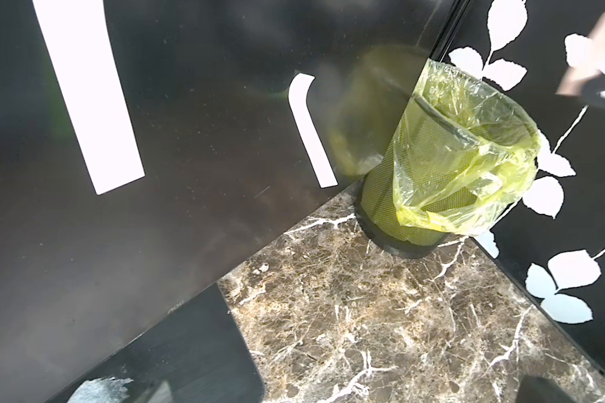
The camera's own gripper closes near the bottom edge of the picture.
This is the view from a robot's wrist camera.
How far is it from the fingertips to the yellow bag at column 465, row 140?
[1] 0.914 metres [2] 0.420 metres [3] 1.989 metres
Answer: [2]
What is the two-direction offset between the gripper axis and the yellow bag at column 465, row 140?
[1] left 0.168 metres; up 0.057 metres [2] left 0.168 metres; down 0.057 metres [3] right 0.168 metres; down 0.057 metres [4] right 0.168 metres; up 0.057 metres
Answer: [3]
